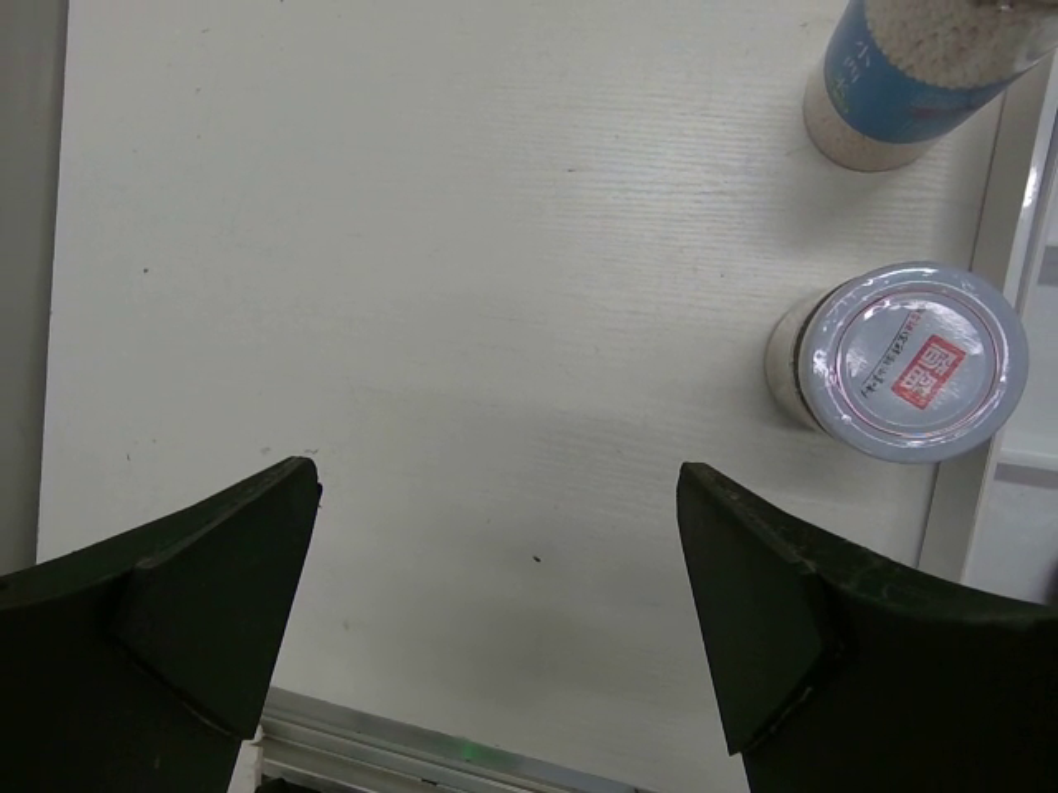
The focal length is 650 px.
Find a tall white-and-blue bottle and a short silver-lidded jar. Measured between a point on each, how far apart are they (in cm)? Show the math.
Tall white-and-blue bottle: pixel (926, 85), depth ≈ 19.3 cm
Short silver-lidded jar: pixel (900, 359), depth ≈ 19.3 cm
Gap in the image plane ≈ 8.3 cm
Depth gap = 19.3 - 19.3 = 0.0 cm
Straight-line distance = √(gap in the image plane² + depth gap²) = √(8.3² + 0.0²) = 8.3 cm
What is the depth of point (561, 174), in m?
0.308
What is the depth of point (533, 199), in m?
0.312
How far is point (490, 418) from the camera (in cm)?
32.4
